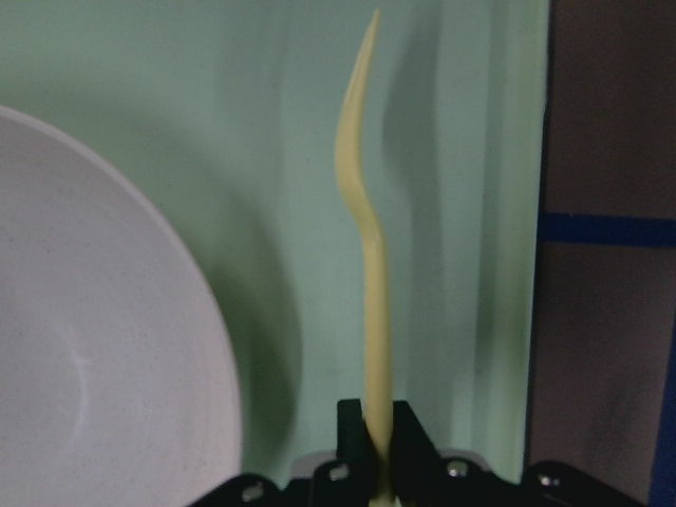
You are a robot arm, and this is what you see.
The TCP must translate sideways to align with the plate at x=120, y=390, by 9 cm to the left.
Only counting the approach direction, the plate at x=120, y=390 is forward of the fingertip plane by 2 cm.
